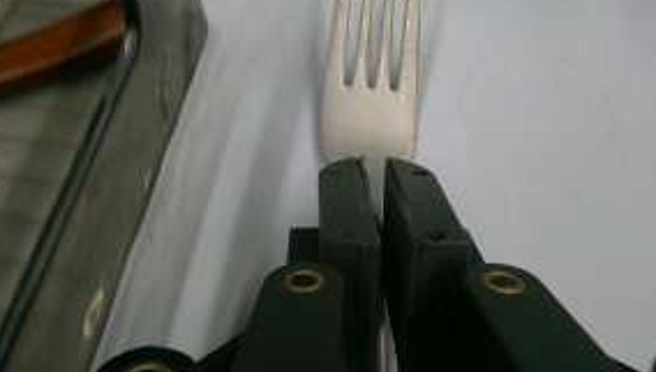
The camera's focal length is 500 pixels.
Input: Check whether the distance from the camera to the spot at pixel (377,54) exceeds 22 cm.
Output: no
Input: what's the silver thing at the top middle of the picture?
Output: a fork
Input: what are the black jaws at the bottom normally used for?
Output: gripping and holding things
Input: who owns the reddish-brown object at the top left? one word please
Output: unknown
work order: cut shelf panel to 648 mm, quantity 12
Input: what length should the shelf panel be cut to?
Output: 648 mm
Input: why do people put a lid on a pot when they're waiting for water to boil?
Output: the lid traps heat and steam so the water boils faster.
